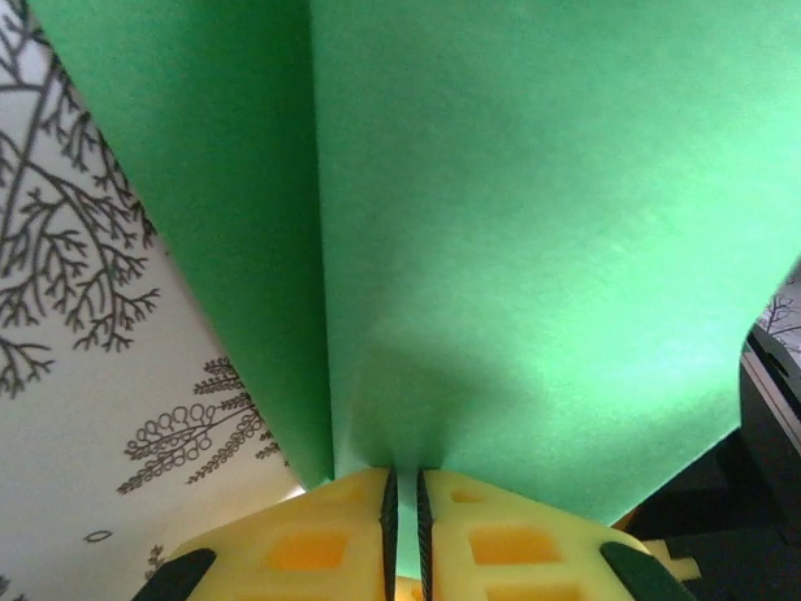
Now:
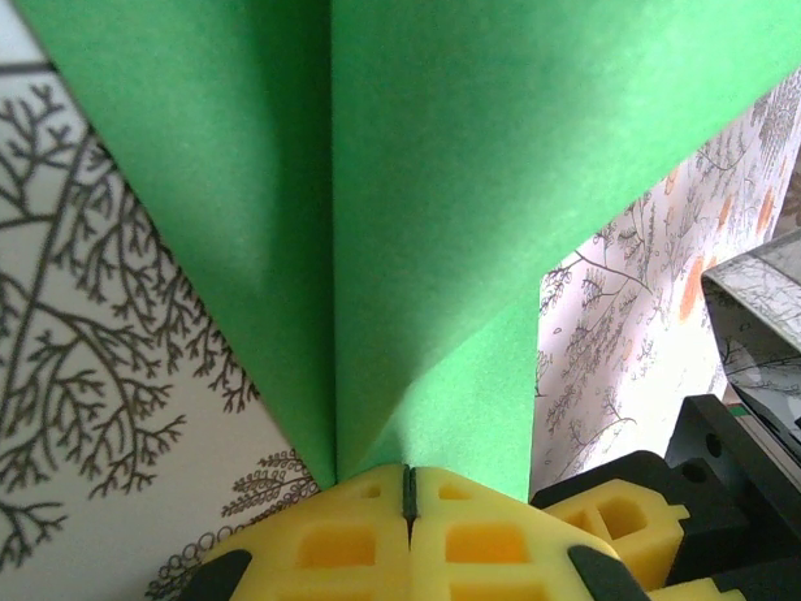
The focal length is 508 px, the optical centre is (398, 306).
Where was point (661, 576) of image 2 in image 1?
hidden
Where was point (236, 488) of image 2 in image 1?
[206, 369]
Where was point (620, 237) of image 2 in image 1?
hidden
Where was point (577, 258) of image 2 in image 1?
hidden
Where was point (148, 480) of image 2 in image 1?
[126, 343]
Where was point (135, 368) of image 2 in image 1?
[114, 237]
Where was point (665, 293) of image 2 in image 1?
hidden
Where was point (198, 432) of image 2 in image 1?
[171, 308]
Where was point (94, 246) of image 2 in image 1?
[77, 120]
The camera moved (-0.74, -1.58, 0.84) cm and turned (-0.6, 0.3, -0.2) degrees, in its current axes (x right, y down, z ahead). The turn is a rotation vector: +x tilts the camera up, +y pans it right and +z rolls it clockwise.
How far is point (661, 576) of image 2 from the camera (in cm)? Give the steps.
In image 1: hidden, so can't triangulate
Depth ≈ 12.7 cm
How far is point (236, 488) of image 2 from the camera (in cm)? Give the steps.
In image 1: (206, 369)
Lens distortion: small
With the camera's turn undone = (206, 369) rotated by (0.6, -0.3, 0.2) degrees = (203, 363)
Parallax in y = 363 − 488 = -125 px
Pixels from centre = 363 − 306 = 57 px
Depth = (focal length × move down − pixels from centre × move ahead) / parallax = (508 × (-1.58) − 57 × 0.84) / (-125) = (-802.64 − 47.88) / (-125) = -850.52 / (-125) = 6.8 cm
